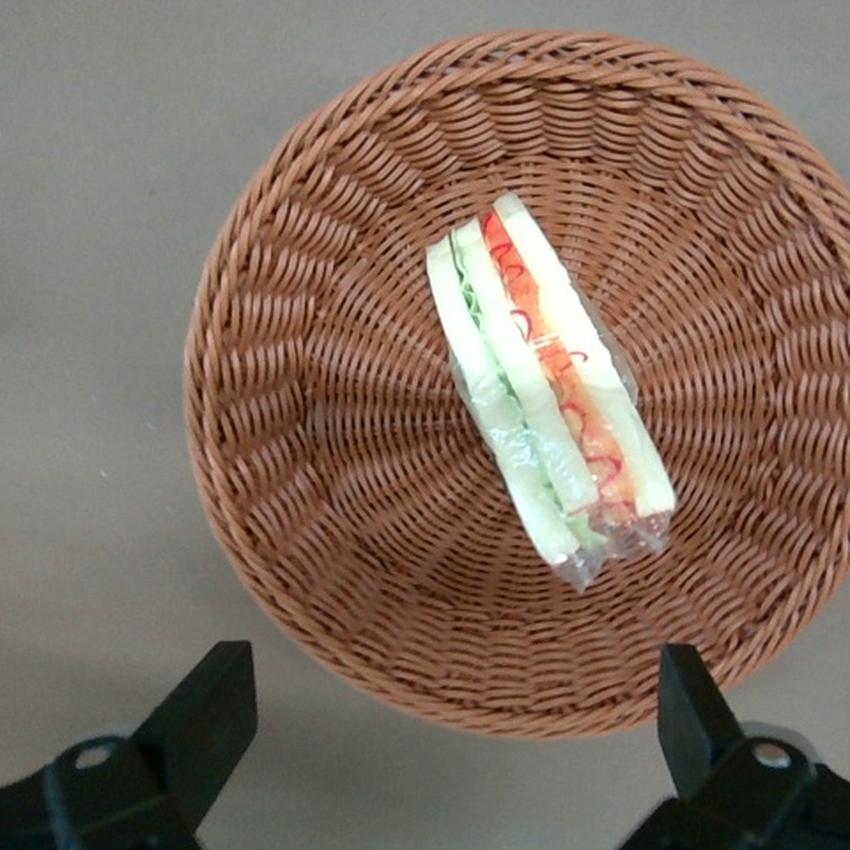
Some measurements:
what's the side-to-side gap from the fingers to the basket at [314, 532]
=> The arm's lateral step to align the jaws with the basket is 3.2 inches to the left.
On which side, left or right, of the fingers is the sandwich?
=> Aligning the TCP with the sandwich requires a shift to the right.
My camera shows the sandwich; should I move up or down in this frame to point straight at it?
=> Going by the hand-eye camera, the hand must shift toward the sandwich up.
